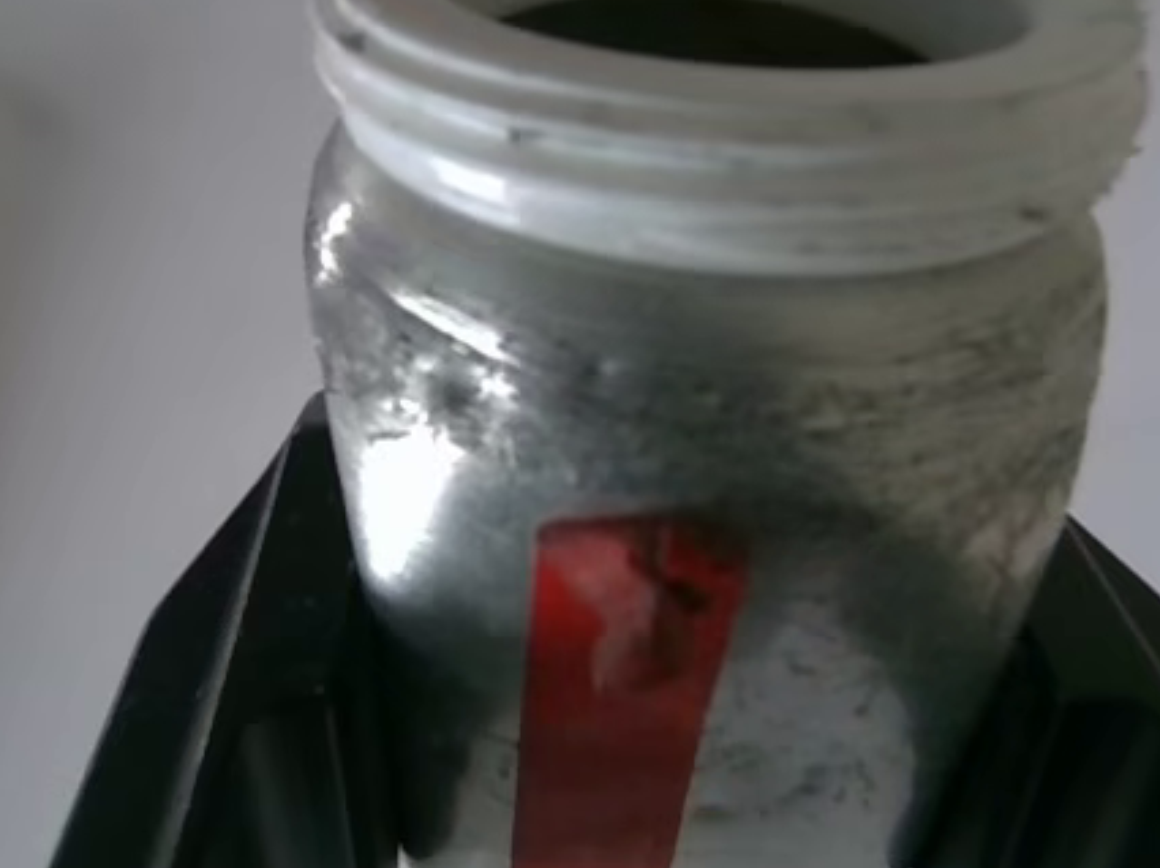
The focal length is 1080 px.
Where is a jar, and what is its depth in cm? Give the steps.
Pixel: (608, 727)
Opposite edges: (328, 403), (1082, 432)
Span in the image = √((1082 - 328)² + (432 - 403)²) = 755 px
Real span ≈ 4.3 cm
Depth = focal length · real span / span in the image = 1080 · 4.3 / 755 = 6.2 cm
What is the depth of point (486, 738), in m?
0.064
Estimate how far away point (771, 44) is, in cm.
6.8
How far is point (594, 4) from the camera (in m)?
0.068
